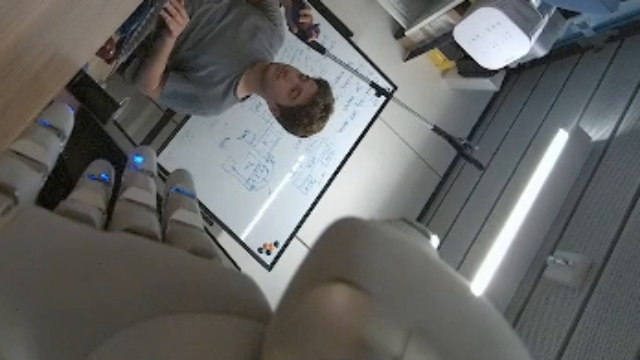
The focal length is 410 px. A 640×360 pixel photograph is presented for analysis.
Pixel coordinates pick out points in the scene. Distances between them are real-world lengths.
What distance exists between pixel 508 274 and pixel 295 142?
111.3 cm

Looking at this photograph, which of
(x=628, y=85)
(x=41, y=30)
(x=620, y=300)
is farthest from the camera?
(x=628, y=85)

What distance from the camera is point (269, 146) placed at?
7.196 ft

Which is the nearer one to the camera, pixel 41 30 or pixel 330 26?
pixel 41 30

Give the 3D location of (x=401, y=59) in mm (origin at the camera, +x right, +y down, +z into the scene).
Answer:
(563, -830, 3156)

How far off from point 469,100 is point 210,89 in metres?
2.48

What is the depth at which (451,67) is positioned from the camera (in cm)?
328.6

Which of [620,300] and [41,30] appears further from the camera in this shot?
[620,300]

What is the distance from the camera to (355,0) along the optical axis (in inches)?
118.79

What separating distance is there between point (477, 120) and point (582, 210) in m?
1.35

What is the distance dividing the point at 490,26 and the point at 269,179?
1.44 meters

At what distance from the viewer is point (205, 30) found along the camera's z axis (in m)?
1.39

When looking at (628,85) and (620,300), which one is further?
(628,85)

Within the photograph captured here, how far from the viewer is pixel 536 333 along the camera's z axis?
6.255ft

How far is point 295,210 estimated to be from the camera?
7.431 ft

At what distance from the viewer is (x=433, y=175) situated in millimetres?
3113

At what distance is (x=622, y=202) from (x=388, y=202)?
46.55 inches

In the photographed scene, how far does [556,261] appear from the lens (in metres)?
2.03

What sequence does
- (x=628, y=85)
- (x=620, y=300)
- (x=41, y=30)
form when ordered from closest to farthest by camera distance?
(x=41, y=30)
(x=620, y=300)
(x=628, y=85)

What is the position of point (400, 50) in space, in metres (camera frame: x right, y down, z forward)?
(0.552, -0.894, 3.153)

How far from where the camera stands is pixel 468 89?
132.95 inches

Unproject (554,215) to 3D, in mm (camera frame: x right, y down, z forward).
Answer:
(1039, 135, 2241)

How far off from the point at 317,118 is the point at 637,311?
1231 mm
